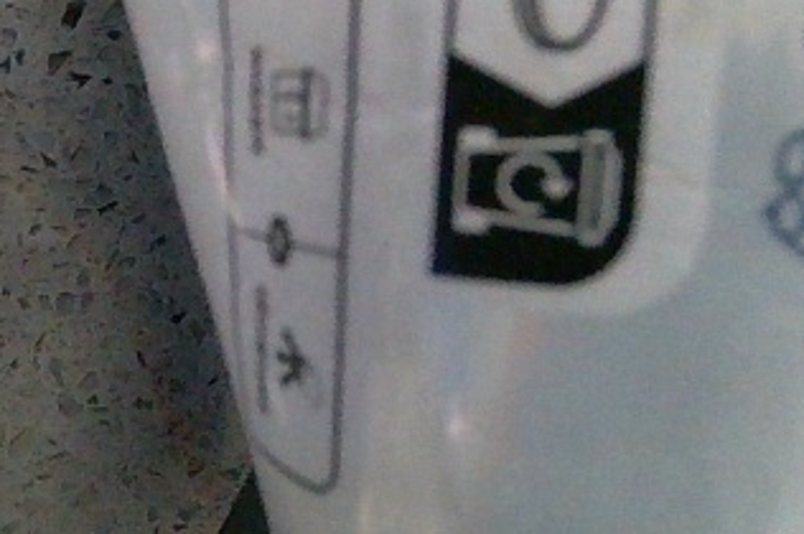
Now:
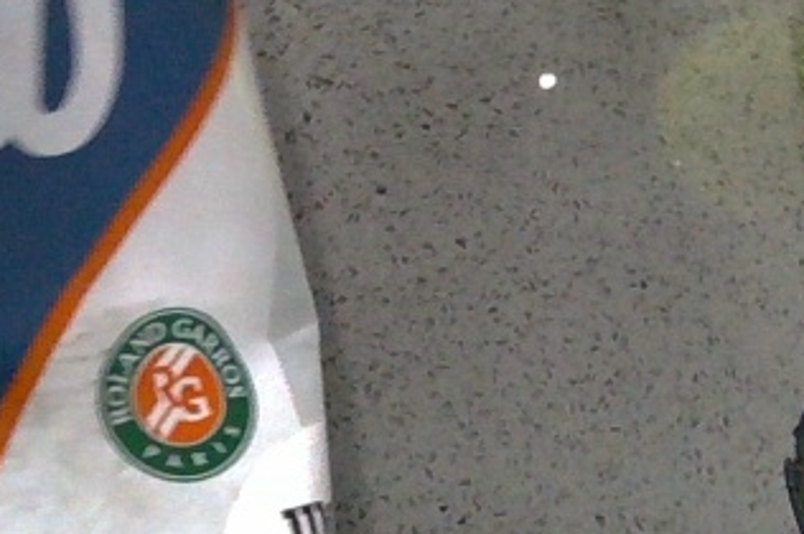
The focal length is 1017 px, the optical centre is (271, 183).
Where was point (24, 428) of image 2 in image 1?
moved
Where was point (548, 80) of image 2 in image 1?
out of view
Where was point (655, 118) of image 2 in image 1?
out of view
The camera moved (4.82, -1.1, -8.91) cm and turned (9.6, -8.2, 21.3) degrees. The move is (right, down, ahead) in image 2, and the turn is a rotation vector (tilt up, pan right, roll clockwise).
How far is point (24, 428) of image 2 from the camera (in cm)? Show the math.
In image 1: it moved, so can't triangulate
Estimated depth ≈ 15.4 cm
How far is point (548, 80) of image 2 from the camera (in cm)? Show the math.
In image 1: out of view, so can't triangulate
Estimated depth ≈ 28.2 cm
